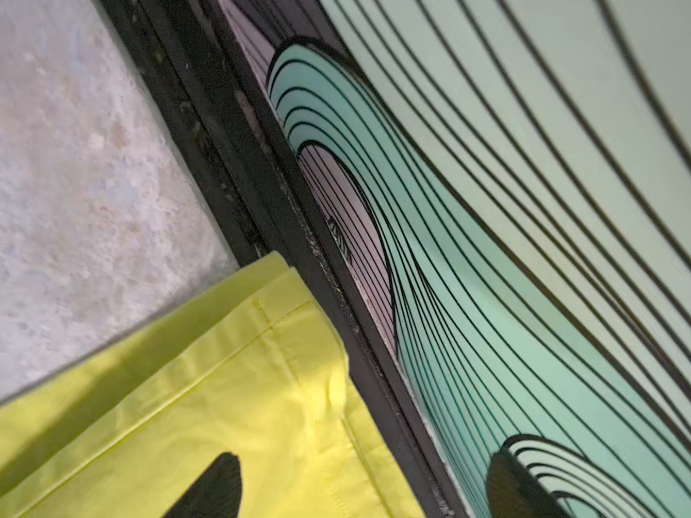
Query: how far left or right do the fingers have to go to be in line with the fabric seen at (35, 495)
Roughly is fine. Tell me briefly.
Result: My estimate is 0.13 m left.
Query: Looking at the wrist camera feed, what's the up/down separation between the fabric seen at (35, 495) and the gripper's pointing line? Roughly is fine. Tell me briefly.
Result: Target offset 0.05 m down.
